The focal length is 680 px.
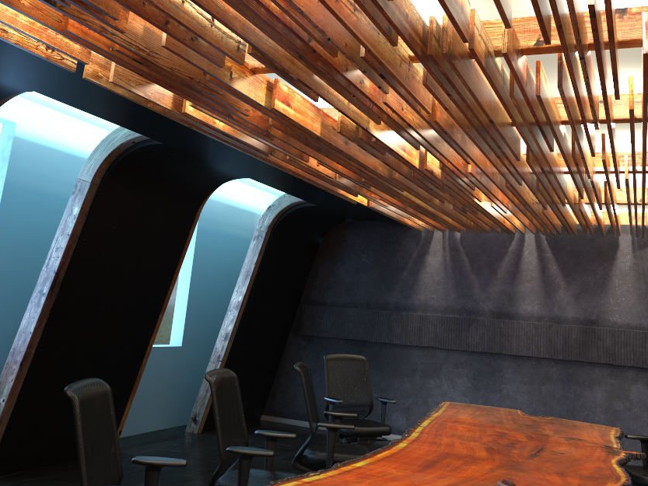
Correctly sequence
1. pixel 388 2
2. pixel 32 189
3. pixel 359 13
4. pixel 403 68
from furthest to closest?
pixel 32 189 > pixel 403 68 > pixel 359 13 > pixel 388 2

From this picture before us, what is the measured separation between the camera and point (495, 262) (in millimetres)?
9653

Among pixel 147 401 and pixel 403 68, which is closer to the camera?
pixel 403 68

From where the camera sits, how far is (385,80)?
11.9ft

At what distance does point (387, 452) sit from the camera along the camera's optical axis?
4627 mm

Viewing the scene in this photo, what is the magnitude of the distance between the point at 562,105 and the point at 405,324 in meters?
5.84

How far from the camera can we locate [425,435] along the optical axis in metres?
5.41

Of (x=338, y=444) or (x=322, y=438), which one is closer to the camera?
(x=338, y=444)

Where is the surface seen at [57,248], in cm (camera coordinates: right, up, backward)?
(-243, -4, -642)

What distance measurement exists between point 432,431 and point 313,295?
17.5 ft

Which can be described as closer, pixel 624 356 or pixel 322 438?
pixel 624 356

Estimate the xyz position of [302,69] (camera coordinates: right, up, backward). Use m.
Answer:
(-0.12, 0.97, -3.75)

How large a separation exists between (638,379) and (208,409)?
5530 millimetres

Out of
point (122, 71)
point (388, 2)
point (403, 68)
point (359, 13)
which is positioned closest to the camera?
point (388, 2)

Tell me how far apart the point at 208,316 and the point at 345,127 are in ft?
19.9

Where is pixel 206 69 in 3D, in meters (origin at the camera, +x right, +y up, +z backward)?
(-0.66, 0.97, -3.75)

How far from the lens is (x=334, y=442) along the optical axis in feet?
18.5

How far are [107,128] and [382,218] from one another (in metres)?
4.12

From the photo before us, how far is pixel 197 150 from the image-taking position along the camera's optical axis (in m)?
6.39

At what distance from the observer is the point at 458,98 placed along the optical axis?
3.94 m

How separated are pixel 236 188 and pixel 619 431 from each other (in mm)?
6533

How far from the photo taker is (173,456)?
7969 millimetres

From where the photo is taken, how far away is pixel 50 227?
752cm
